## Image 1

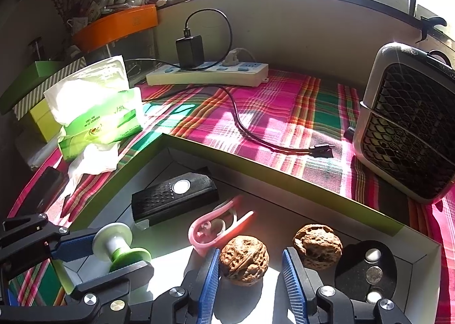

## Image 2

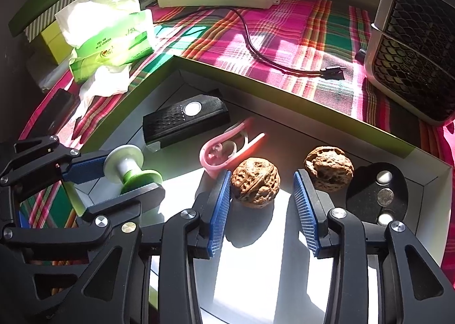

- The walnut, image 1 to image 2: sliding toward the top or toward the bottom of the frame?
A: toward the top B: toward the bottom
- A
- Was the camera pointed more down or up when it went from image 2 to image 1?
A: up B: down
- A
